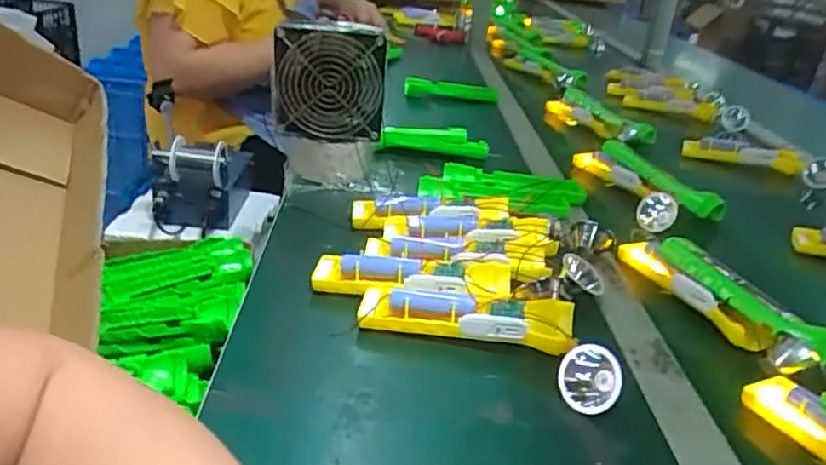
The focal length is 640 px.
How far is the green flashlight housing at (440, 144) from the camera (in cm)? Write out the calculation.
Edges: (381, 133), (488, 145)
True size: about 14.3 cm
Apparent size = sqrt((488 - 381)^2 + (145 - 133)^2) = 108 px
Distance = focal length * true size / apparent size = 640 * 14.3 / 108 = 84.7 cm
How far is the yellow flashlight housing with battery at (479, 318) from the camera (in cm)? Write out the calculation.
Edges: (360, 300), (572, 329)
True size: about 16.5 cm
Apparent size = sqrt((572 - 360)^2 + (329 - 300)^2) = 214 px
Distance = focal length * true size / apparent size = 640 * 16.5 / 214 = 49.3 cm
